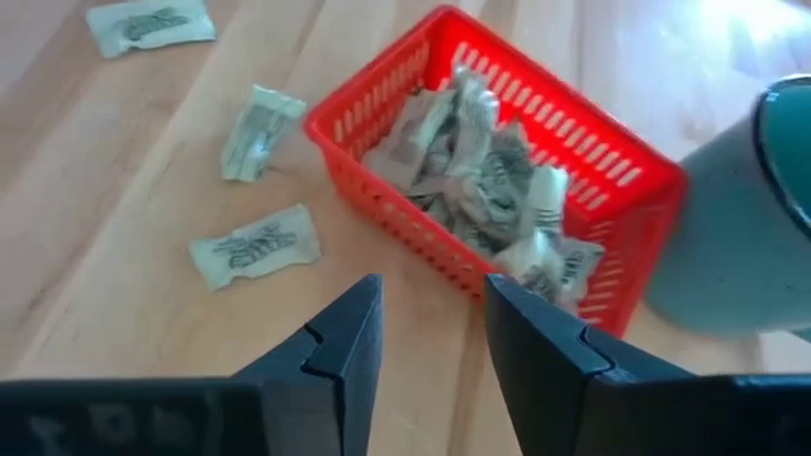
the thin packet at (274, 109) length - 5.1 centimetres
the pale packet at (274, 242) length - 5.3 centimetres
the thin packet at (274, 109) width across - 2.1 centimetres
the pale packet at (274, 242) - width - 2.4 centimetres
